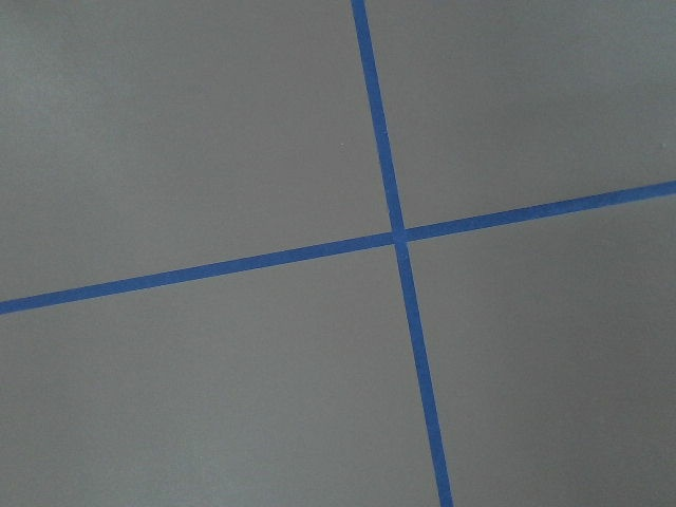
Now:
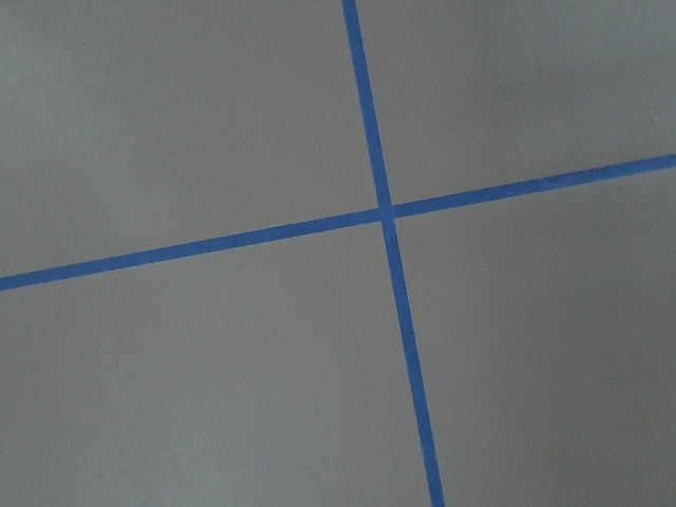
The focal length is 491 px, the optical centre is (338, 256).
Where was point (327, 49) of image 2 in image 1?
[343, 77]
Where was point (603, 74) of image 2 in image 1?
[613, 101]
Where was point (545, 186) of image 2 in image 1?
[555, 211]
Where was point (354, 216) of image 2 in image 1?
[368, 239]
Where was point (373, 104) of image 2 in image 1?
[387, 130]
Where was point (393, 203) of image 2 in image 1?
[406, 227]
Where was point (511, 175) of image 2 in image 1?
[522, 200]
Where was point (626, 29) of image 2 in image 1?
[636, 57]
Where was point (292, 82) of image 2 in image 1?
[308, 109]
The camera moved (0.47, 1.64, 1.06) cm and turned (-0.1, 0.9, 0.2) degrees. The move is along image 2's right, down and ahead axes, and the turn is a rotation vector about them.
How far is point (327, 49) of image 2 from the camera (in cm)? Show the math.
In image 1: (343, 77)
Lens distortion: small
Without the rotation = (343, 77) rotated by (0.1, -0.9, -0.2) degrees = (335, 76)
Shift in y = 76 − 49 = 27 px
Pixels from centre = 76 − 256 = -180 px
Depth = (focal length × move down − pixels from centre × move ahead) / shift = (491 × 1.64 − (-180) × 1.06) / 27 = (805.24 − (-190.8)) / 27 = 996.04 / 27 = 36.9 cm
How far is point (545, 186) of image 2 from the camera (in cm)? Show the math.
In image 1: (555, 211)
Lens distortion: small
Without the rotation = (555, 211) rotated by (0.1, -0.9, -0.2) degrees = (546, 210)
Shift in y = 210 − 186 = 24 px
Pixels from centre = 210 − 256 = -46 px
Depth = (focal length × move down − pixels from centre × move ahead) / shift = (491 × 1.64 − (-46) × 1.06) / 24 = (805.24 − (-48.76)) / 24 = 854 / 24 = 35.6 cm
